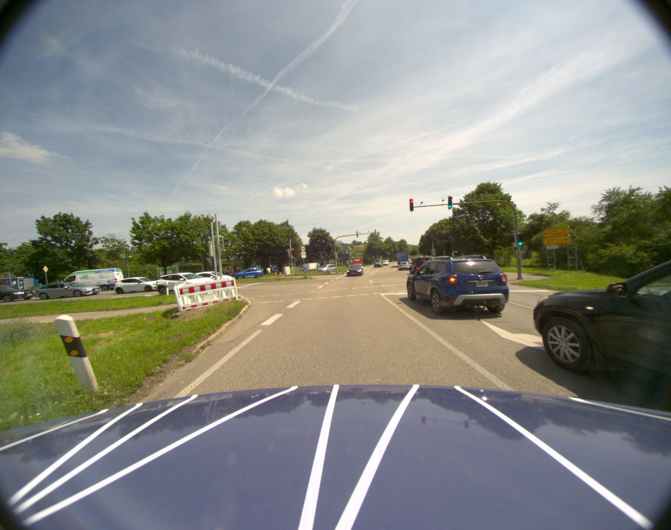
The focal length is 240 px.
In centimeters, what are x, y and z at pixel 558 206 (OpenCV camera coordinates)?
(2607, -720, 2770)

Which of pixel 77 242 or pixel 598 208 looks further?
pixel 77 242

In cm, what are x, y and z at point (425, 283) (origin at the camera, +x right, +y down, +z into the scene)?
(288, 52, 770)

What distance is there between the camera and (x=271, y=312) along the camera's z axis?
8.67m

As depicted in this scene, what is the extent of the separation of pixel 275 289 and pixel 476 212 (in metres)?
36.6

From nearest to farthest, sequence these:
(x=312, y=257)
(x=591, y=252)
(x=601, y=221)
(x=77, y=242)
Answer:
(x=601, y=221), (x=591, y=252), (x=77, y=242), (x=312, y=257)

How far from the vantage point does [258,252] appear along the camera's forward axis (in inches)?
1891

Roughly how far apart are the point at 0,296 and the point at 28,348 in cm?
2594

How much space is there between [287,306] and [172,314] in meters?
4.58

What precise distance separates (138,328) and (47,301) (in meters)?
23.1

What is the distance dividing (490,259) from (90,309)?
53.9m

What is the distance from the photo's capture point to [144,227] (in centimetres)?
3782

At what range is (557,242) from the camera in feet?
60.4

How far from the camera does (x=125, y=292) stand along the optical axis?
868 inches

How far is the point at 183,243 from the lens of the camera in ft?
128

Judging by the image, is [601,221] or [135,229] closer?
[601,221]

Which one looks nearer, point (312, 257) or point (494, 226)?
point (494, 226)

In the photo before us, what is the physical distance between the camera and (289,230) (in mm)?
52209

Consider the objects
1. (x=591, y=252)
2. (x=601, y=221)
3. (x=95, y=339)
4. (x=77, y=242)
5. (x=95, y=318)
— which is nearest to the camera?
(x=95, y=339)

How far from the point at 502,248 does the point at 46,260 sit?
227 feet

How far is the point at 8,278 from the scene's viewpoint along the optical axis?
49736 millimetres

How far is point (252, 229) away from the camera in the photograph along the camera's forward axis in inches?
1862

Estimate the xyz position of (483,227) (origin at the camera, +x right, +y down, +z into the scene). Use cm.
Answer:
(2645, -725, 4233)
